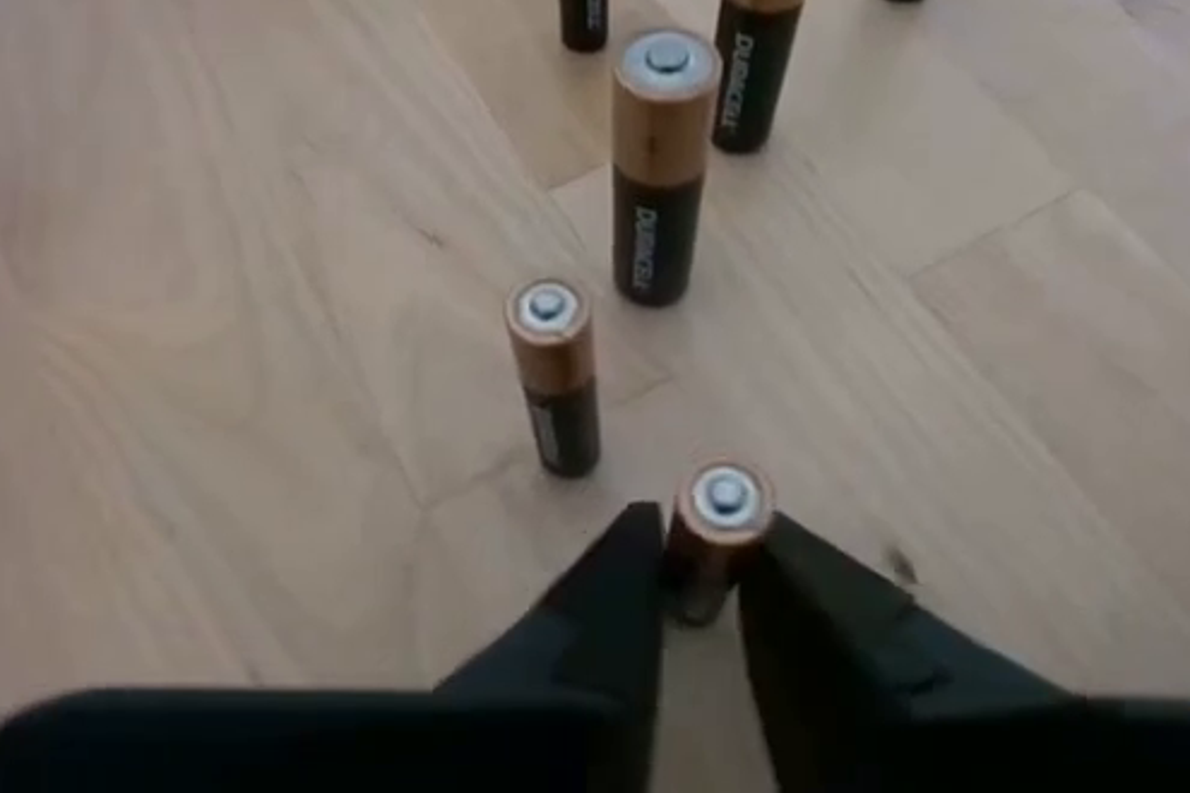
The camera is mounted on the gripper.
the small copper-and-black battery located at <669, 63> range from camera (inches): 4
